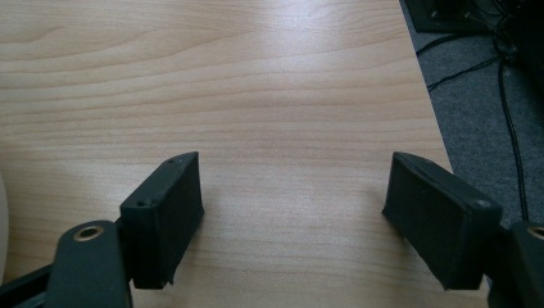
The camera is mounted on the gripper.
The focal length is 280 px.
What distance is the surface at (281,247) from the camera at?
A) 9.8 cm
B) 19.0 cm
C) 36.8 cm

A

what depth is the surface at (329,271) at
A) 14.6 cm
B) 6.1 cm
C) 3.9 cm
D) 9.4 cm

D

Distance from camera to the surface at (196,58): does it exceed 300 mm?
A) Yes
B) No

B

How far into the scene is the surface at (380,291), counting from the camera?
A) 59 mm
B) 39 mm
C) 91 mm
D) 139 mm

C

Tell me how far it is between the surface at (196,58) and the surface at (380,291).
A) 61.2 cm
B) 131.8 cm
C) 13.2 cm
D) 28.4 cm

C

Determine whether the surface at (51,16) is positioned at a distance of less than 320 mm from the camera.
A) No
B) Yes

B

